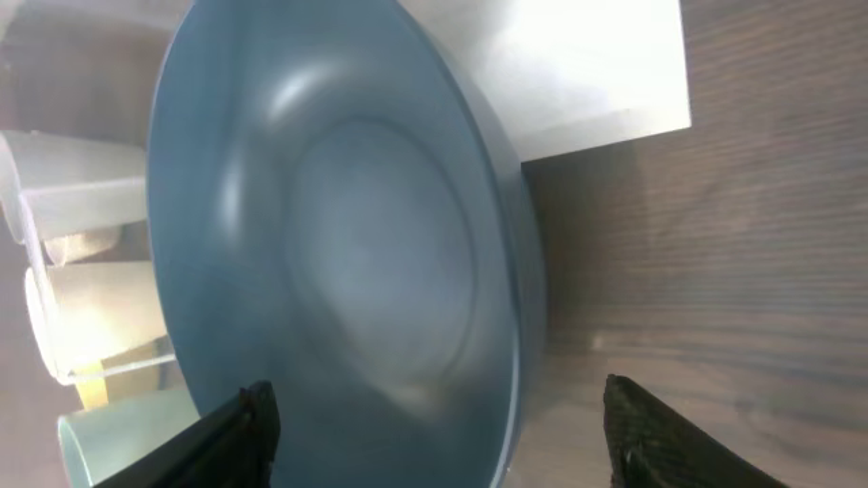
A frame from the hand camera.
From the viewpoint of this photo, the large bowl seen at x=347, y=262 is 19.6 cm away.
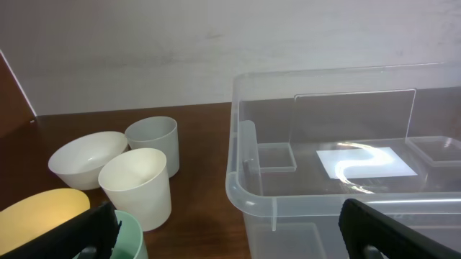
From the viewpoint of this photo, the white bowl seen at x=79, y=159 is 40.2 cm away.
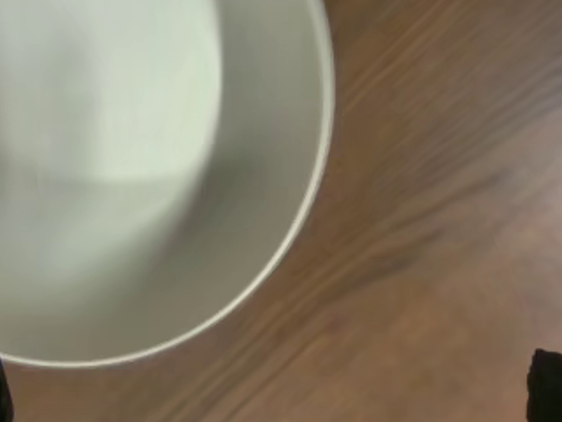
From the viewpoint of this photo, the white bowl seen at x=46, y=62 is 23.9 cm away.
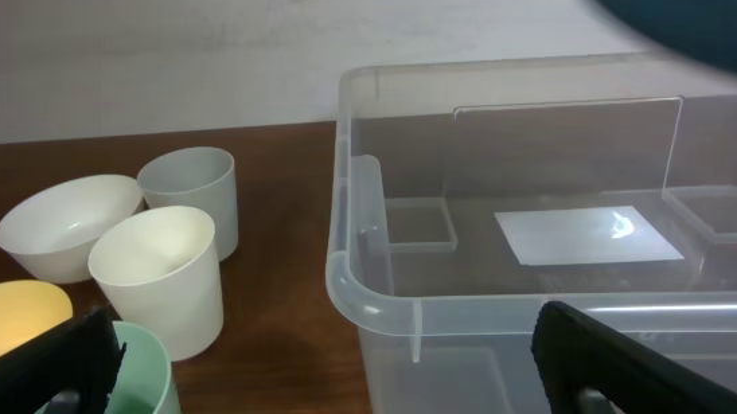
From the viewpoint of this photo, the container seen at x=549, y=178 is 40.2 cm away.
